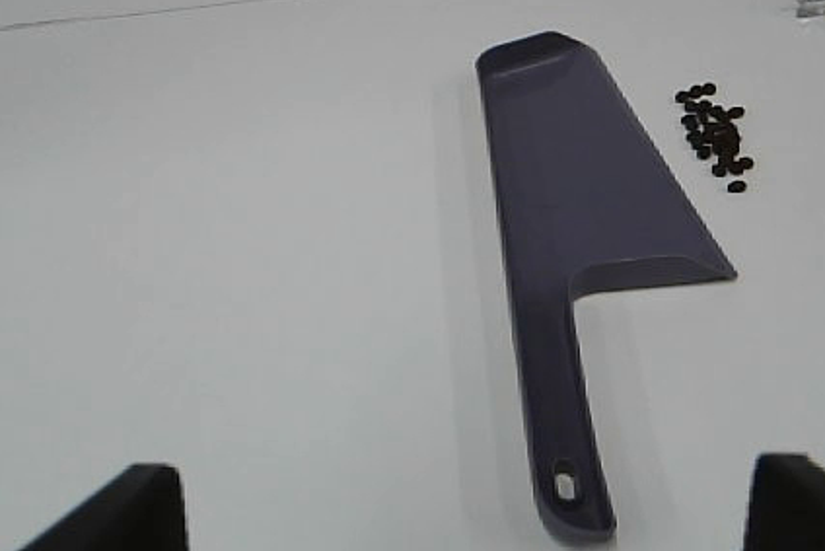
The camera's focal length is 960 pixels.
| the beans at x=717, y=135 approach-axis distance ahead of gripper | 40.6 cm |
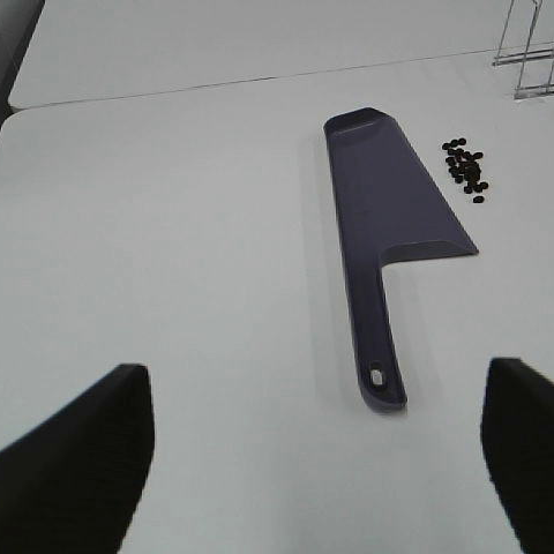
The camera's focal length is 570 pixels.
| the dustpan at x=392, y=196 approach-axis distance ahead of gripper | 38.5 cm |
